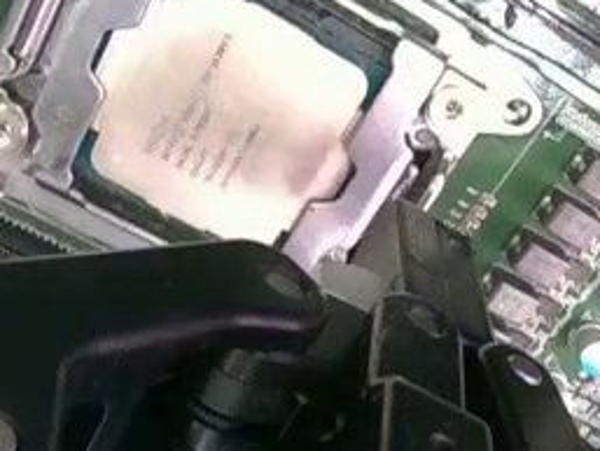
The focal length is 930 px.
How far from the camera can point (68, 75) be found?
17.4cm

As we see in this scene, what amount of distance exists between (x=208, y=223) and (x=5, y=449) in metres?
0.115

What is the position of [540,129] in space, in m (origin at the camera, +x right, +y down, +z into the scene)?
(0.047, -0.019, 0.181)

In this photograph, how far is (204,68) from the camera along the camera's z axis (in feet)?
0.559

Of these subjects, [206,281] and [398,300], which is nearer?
[206,281]

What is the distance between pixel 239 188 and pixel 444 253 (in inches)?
1.86

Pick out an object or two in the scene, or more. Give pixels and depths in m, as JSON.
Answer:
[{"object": "cpu", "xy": [234, 101], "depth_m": 0.173}]

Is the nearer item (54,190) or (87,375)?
(87,375)

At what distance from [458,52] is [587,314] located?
6.7 cm

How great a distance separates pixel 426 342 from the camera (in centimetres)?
11.8

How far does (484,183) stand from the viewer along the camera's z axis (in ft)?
0.612

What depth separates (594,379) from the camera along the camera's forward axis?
8.13 inches

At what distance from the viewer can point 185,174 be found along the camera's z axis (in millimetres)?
180

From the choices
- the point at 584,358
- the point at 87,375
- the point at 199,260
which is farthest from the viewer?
the point at 584,358

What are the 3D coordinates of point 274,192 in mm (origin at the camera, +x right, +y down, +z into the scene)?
(-5, -6, 181)

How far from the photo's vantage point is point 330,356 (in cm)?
11.3

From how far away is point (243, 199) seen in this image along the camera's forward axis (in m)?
0.182
